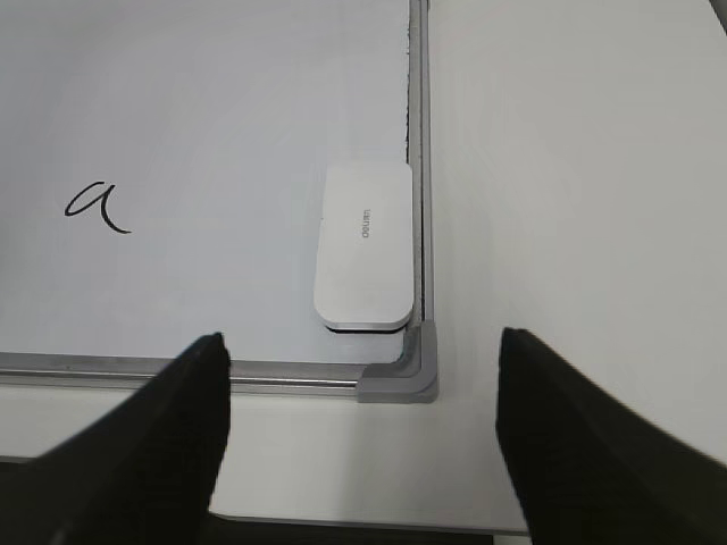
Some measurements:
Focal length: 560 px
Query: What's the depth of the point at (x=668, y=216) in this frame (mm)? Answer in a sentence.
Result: The estimated depth of the point at (x=668, y=216) from the camera is 404 mm.
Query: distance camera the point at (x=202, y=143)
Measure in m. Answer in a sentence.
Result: From the lens, the point at (x=202, y=143) is about 0.463 m away.
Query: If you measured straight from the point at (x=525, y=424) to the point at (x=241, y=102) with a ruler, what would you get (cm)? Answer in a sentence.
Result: The point at (x=241, y=102) lies at a distance from the point at (x=525, y=424) of about 44.1 cm.
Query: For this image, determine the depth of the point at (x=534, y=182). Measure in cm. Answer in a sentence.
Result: Along the camera's viewing axis, the point at (x=534, y=182) is 42.8 cm out.
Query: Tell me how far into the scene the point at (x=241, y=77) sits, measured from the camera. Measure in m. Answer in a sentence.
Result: From where the picture was taken, the point at (x=241, y=77) is about 0.508 m away.
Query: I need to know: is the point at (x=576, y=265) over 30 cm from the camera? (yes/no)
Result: Yes
